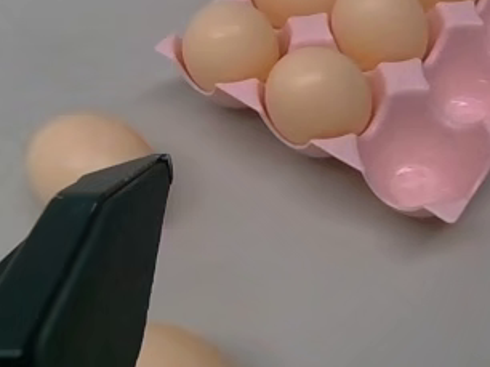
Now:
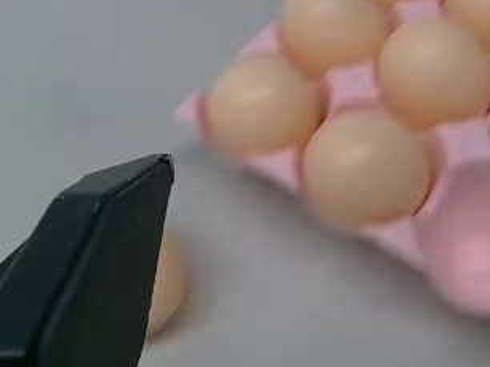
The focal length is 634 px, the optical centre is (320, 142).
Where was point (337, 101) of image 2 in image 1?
[295, 42]
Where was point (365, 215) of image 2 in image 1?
[317, 133]
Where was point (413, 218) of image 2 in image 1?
[358, 136]
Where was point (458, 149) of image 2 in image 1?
[396, 83]
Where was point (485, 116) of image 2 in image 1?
[422, 60]
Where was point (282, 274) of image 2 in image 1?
[245, 188]
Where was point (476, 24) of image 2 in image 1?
out of view
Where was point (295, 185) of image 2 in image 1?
[258, 108]
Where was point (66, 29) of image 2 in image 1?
out of view
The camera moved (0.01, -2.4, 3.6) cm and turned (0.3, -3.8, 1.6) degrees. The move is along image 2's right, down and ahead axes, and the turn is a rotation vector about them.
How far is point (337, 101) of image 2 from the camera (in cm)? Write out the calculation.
In image 1: (295, 42)
Lens distortion: small
Without the rotation = (295, 42) rotated by (-0.3, 3.8, -1.6) degrees = (334, 46)
Disparity in y = 46 - 101 = -55 px
Pixels from centre = 46 - 142 = -96 px
Depth = (focal length * move down - pixels from centre * move ahead) / disparity = (634 * (-2.4) - (-96) * 3.6) / (-55) = (-1521.6 - (-345.6)) / (-55) = -1176 / (-55) = 21.4 cm
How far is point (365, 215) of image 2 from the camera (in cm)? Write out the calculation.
In image 1: (317, 133)
Lens distortion: small
Without the rotation = (317, 133) rotated by (-0.3, 3.8, -1.6) degrees = (359, 136)
Disparity in y = 136 - 215 = -79 px
Pixels from centre = 136 - 142 = -6 px
Depth = (focal length * move down - pixels from centre * move ahead) / disparity = (634 * (-2.4) - (-6) * 3.6) / (-79) = (-1521.6 - (-21.6)) / (-79) = -1500 / (-79) = 19.0 cm
